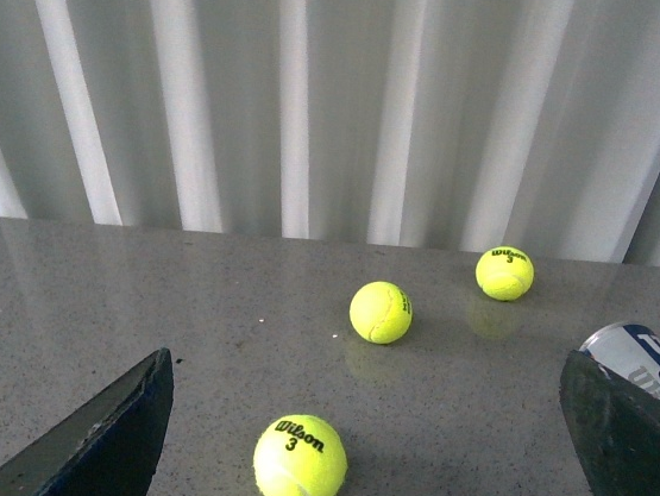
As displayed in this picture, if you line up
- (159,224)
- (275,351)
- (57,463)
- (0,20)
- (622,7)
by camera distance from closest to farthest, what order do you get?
1. (57,463)
2. (275,351)
3. (622,7)
4. (0,20)
5. (159,224)

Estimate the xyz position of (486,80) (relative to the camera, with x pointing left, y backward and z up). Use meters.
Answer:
(-0.196, -0.606, 0.209)

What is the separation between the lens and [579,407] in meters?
0.09

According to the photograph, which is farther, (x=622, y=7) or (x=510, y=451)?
(x=622, y=7)

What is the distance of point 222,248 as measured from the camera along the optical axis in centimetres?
68.9

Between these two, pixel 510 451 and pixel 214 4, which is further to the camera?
pixel 214 4

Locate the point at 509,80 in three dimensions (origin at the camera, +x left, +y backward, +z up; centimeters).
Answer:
(-22.3, -60.1, 20.8)

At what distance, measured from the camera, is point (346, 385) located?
1.505 ft

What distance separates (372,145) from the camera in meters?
0.65

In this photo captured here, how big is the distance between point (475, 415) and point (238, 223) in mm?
450

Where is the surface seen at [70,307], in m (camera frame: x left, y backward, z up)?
(0.304, -0.544, -0.070)

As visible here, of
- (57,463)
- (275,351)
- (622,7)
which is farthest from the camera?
(622,7)

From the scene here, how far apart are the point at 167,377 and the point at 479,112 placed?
23.98 inches

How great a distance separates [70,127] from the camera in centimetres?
66.1

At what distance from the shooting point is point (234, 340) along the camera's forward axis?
1.669 ft

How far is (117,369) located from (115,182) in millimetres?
342

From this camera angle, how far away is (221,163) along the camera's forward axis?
2.237 feet

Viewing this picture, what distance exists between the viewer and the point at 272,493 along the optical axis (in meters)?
0.32

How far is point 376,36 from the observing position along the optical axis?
58.6 cm

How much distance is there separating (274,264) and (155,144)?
250 millimetres

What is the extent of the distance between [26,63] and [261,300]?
455 mm

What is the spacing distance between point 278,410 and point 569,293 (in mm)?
436

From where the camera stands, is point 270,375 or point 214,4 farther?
point 214,4
